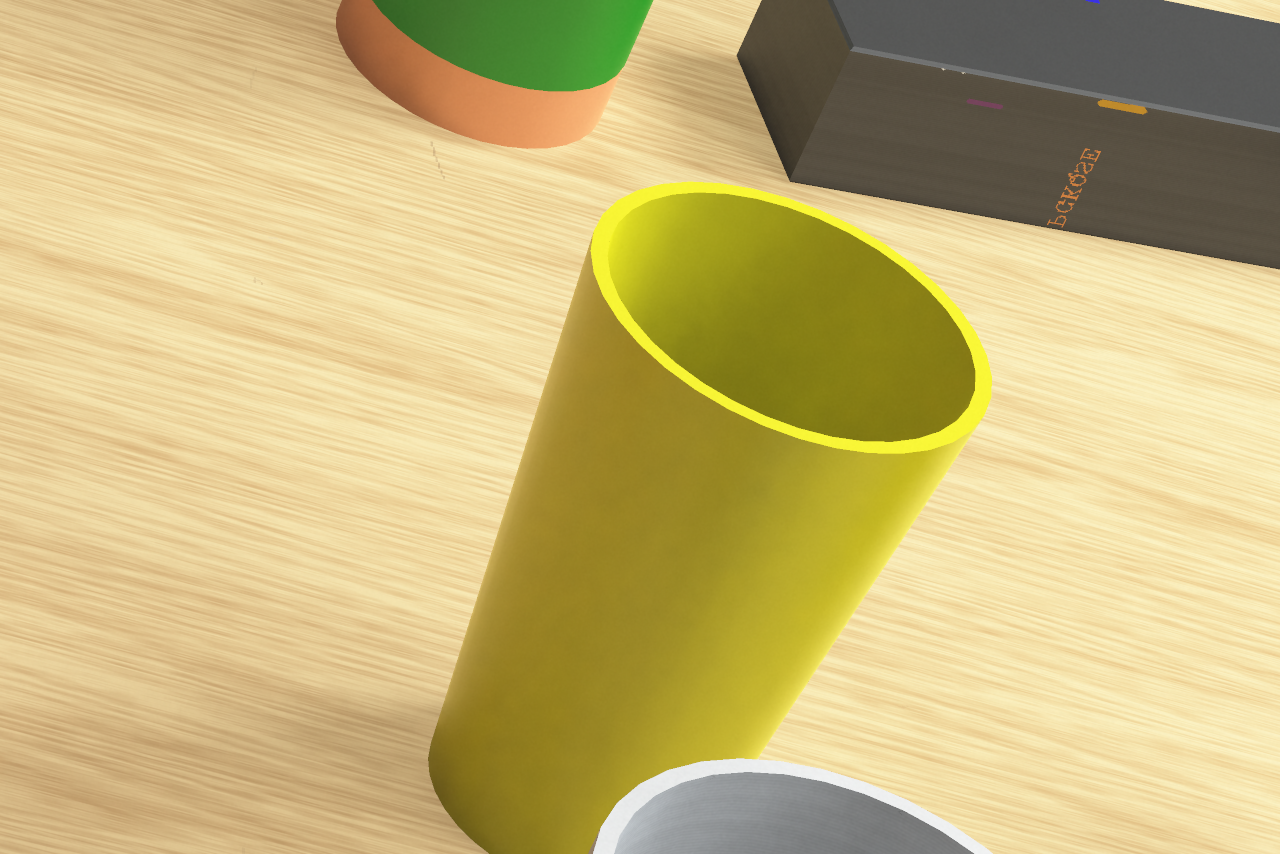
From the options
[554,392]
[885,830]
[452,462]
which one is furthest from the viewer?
[452,462]

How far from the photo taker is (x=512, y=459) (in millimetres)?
1055

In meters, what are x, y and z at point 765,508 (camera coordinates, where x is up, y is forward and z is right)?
(-0.013, 0.897, 0.021)

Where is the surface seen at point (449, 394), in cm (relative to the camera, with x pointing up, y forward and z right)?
(0.6, 106.4, -3.7)

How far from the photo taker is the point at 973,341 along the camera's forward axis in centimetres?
93.2

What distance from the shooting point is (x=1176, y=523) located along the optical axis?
1.125 meters

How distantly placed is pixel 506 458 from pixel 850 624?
7.3 cm

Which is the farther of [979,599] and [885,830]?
[979,599]

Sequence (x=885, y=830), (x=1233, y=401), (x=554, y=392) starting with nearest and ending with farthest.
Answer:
(x=885, y=830), (x=554, y=392), (x=1233, y=401)

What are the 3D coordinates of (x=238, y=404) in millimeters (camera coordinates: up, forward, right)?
(4, 1035, -76)

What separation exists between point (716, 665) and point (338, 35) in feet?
0.902

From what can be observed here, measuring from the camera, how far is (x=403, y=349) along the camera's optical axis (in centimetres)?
107.1

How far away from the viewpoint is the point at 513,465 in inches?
41.46

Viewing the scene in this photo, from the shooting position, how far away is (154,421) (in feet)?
3.350

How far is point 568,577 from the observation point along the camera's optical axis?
3.019 feet

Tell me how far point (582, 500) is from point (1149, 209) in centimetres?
32.2

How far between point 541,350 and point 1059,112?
0.501ft

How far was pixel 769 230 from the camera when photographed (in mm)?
946

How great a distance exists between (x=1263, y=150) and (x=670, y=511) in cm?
33.5

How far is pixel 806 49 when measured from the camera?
3.861ft

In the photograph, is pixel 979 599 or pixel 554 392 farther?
pixel 979 599

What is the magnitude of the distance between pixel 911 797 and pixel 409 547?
0.341ft

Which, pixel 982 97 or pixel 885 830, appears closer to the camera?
pixel 885 830
